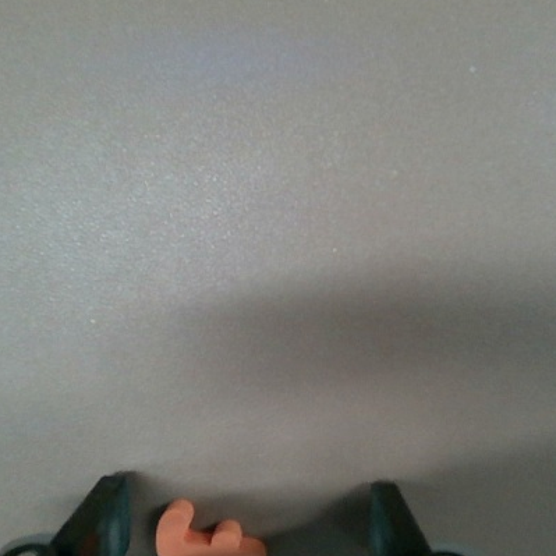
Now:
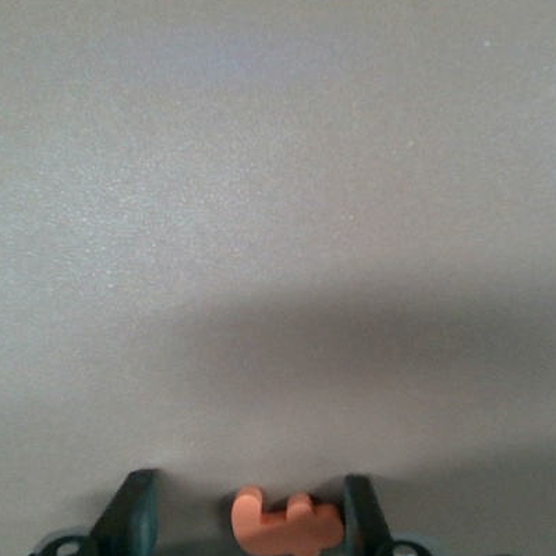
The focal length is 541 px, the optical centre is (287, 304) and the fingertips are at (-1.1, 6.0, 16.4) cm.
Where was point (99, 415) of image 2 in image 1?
[78, 418]
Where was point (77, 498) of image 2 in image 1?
[45, 503]
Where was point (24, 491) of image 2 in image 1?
out of view
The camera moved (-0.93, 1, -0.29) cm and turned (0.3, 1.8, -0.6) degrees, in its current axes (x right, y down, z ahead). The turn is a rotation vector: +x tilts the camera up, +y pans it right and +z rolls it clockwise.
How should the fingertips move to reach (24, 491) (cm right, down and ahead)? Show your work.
Match in image 1: out of view, so can't triangulate
Depth by eye ~ 15.5 cm
Right of the camera = (x - centre x) * depth / focal length = (24 - 287) * 15.5 / 541 = -7.5 cm
Down from the camera = (y - centre y) * depth / focal length = (491 - 304) * 15.5 / 541 = 5.4 cm
Offset = (right, down, depth) - fingertips = (-7.5, 5.4, 15.5) - (-1.1, 6.0, 16.4) = (-6.4, -0.6, -0.9) cm
Is that point where the fingertips would close? no
